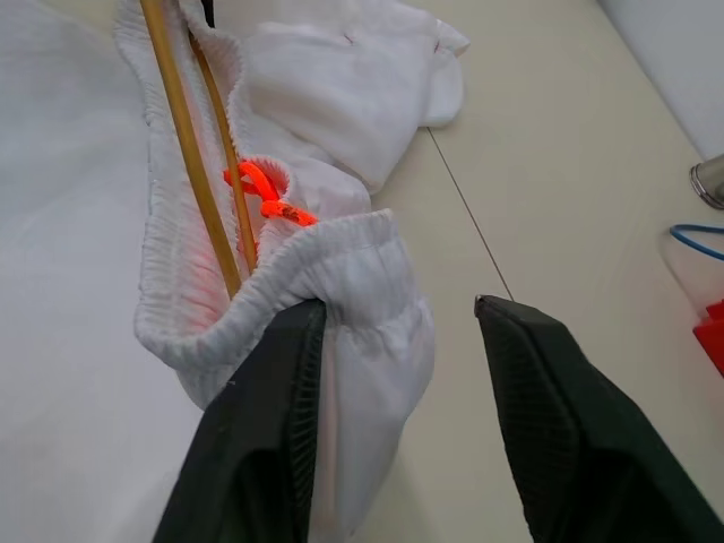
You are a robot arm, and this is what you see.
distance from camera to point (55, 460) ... 18.0 centimeters
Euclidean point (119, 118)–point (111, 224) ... 6.4 centimeters
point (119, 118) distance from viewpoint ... 24.0 centimeters
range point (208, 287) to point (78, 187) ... 15.6 centimeters
